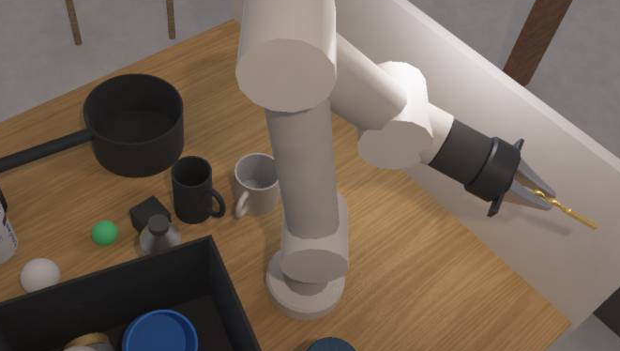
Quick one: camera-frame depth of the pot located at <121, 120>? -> The range from the camera to the pot located at <121, 120> is 122.3 cm.
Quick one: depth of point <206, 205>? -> The range from the camera to point <206, 205> is 108.1 cm.
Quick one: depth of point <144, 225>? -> The range from the camera to point <144, 225> is 103.8 cm.
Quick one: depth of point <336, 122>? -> The range from the camera to point <336, 122> is 128.8 cm.
